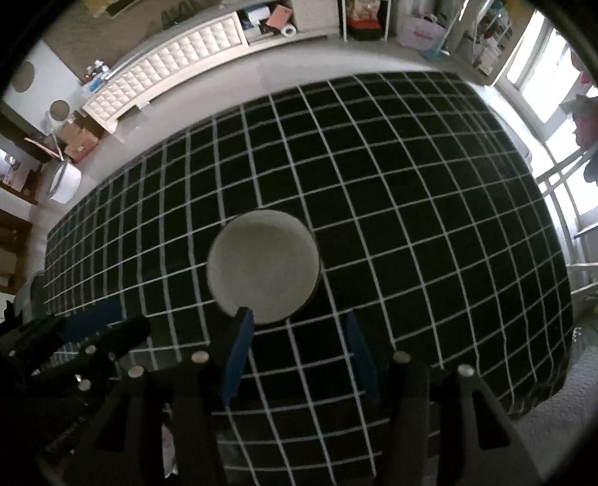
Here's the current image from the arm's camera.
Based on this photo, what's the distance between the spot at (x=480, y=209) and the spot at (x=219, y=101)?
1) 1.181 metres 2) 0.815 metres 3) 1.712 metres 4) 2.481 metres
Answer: 1) 1.181 metres
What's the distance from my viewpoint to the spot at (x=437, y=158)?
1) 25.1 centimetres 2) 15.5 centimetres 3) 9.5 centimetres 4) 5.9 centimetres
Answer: 1) 25.1 centimetres
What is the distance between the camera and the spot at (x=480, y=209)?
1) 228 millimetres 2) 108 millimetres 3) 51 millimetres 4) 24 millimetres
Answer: 1) 228 millimetres
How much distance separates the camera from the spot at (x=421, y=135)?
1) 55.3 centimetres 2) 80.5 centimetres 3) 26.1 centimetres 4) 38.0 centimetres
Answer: 3) 26.1 centimetres
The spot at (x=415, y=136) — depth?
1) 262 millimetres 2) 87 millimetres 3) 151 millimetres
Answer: 1) 262 millimetres
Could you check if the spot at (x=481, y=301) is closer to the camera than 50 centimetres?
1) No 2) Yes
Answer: 2) Yes
